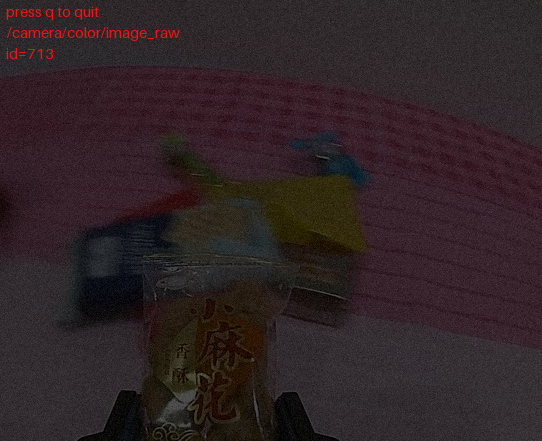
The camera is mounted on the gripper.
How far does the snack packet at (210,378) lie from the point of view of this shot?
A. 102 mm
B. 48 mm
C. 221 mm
A.
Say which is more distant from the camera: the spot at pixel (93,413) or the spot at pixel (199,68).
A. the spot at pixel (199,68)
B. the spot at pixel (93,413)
A.
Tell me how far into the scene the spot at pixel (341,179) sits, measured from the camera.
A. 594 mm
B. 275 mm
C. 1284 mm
B.
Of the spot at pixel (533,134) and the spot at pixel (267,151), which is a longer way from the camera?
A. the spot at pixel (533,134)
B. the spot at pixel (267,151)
A.
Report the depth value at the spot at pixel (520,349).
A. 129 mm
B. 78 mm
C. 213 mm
C.
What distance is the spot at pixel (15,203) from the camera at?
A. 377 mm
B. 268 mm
B.
